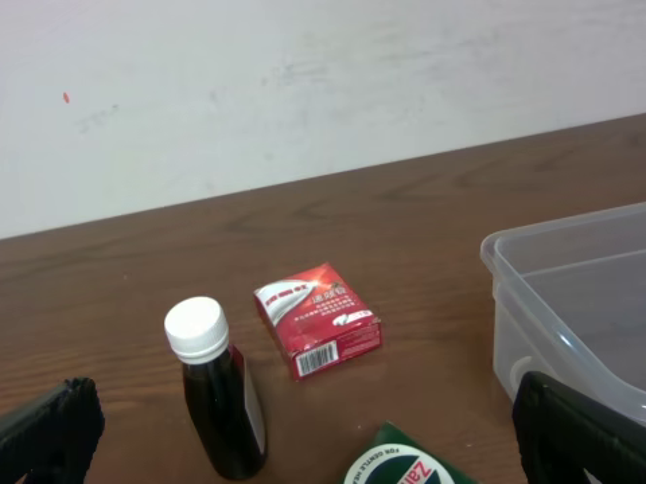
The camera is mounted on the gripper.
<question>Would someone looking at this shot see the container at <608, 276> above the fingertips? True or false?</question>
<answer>True.</answer>
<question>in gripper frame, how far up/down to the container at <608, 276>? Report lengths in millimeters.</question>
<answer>The TCP, moving up or down in gripper coordinates to center on the container at <608, 276>, needs to go 70 mm down.</answer>
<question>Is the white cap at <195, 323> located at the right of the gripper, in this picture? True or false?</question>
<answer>False</answer>
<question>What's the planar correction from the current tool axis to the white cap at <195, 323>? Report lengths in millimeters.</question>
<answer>The gripper should go 50 mm left and 61 mm down.</answer>
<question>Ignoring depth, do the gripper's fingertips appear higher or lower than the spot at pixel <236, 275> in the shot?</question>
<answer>In the shot, the gripper's fingertips appear lower than the spot at pixel <236, 275>.</answer>
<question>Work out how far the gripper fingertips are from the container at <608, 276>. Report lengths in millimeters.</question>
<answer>I estimate 273 mm.</answer>
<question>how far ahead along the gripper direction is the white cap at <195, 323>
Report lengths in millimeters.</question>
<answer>Still 109 mm.</answer>
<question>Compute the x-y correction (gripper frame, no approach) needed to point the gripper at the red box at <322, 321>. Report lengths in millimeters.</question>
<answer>Aligning the claw with the red box at <322, 321> in the tool frame takes 19 mm right and 119 mm down.</answer>
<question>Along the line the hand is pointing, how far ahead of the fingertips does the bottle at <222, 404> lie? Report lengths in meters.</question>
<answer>The bottle at <222, 404> is 0.099 m ahead.</answer>
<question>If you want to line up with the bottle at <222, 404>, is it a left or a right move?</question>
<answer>Left, no doubt.</answer>
